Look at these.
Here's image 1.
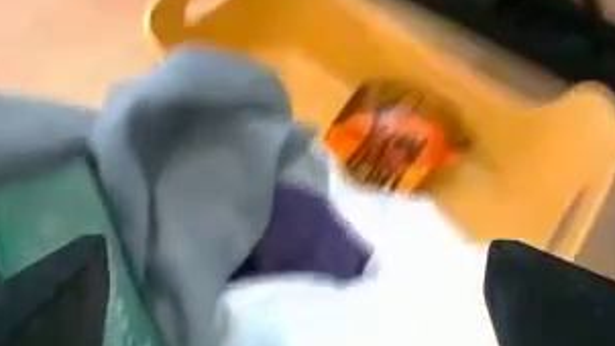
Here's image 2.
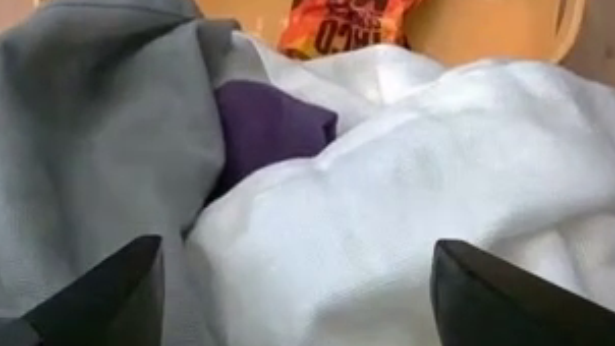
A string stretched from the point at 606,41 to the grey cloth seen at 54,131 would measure 253 mm.
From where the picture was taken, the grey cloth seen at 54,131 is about 169 mm away.
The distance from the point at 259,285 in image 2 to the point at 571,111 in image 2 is 85 mm.
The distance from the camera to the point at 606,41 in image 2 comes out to 315 mm.
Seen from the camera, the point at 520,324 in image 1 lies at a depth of 100 mm.
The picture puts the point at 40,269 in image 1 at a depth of 87 mm.
